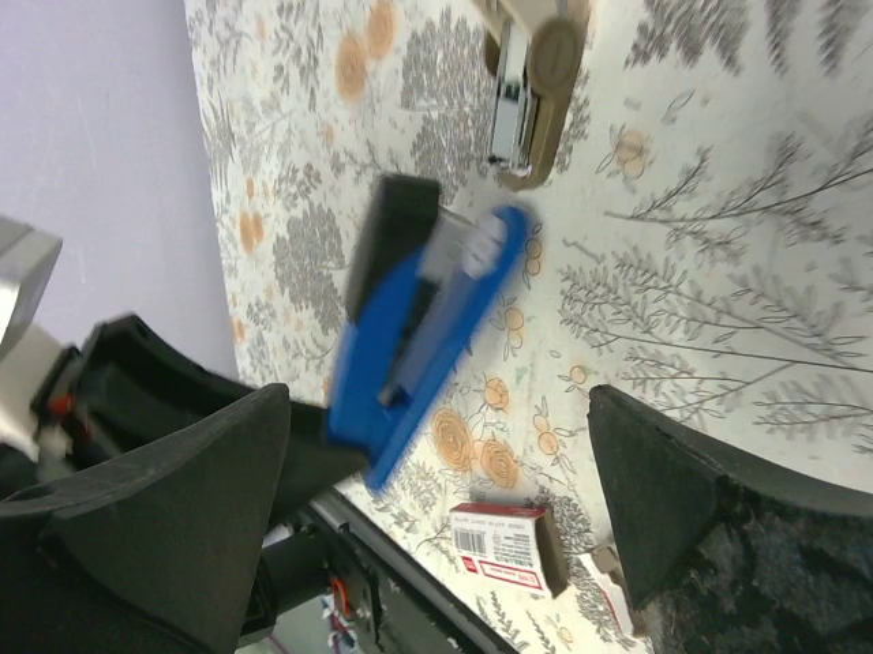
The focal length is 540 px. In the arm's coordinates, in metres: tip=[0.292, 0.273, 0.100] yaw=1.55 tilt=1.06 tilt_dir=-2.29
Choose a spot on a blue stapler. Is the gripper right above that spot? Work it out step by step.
Blue stapler: at (428, 271)
Going straight down, the gripper lands at: (637, 343)
Error right in the picture ≈ -0.076 m
Error up in the picture ≈ 0.021 m
Picture right, in the arm's axes = (cos(yaw), sin(yaw)) = (cos(1.55), sin(1.55)) = (0.021, 1.000)
Picture up, in the arm's axes = (-sin(yaw), cos(yaw)) = (-1.000, 0.021)
Move = error right * picture right + error up * picture up = -0.076 * (0.021, 1.000) + 0.021 * (-1.000, 0.021) = (-0.023, -0.076) m
New position = tip + move = (0.292, 0.273) + (-0.023, -0.076) = (0.269, 0.197) m
Distance to move = sqrt((-0.023)^2 + (-0.076)^2) = 0.079 m
Lined up (within 0.02 m)? 0.079 >= 0.02, so no
